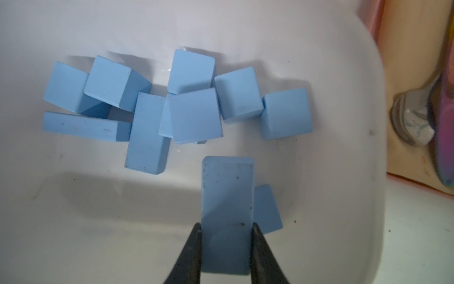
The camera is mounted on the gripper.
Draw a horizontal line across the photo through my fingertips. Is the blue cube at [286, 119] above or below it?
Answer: above
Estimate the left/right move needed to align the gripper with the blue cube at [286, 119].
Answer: right: 4.2cm
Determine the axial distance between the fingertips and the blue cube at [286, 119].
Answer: 4.4cm
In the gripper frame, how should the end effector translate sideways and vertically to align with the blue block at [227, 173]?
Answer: right: 0.1cm, up: 3.6cm
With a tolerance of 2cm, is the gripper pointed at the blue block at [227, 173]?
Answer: nope
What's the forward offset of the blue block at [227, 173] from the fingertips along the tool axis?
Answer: 0.6cm
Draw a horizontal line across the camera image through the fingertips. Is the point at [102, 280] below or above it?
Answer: below
